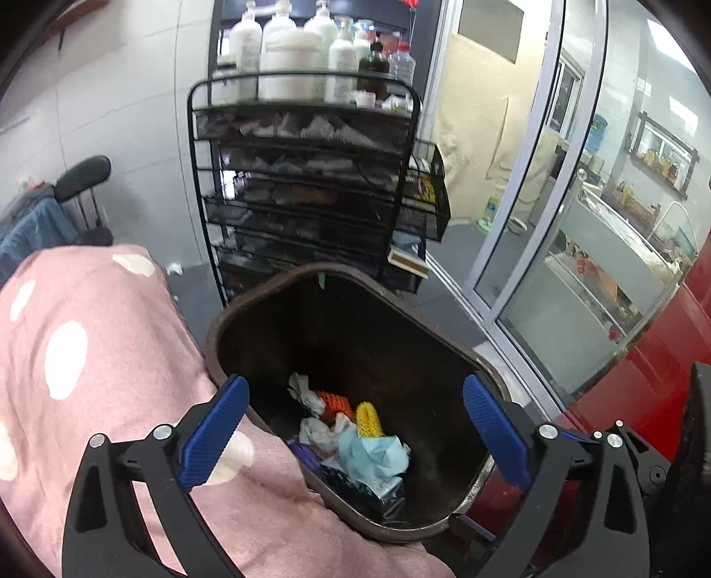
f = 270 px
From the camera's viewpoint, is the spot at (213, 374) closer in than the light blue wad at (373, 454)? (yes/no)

Yes

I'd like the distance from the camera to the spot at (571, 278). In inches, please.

Maybe 30.9 inches.

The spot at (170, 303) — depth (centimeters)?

27.0 centimeters, roughly.

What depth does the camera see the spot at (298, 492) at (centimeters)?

It's about 13.3 centimeters away.

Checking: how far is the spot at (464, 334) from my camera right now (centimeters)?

Roughly 113.5 centimeters.

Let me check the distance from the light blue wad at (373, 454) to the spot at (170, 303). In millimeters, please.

320 millimeters or so.

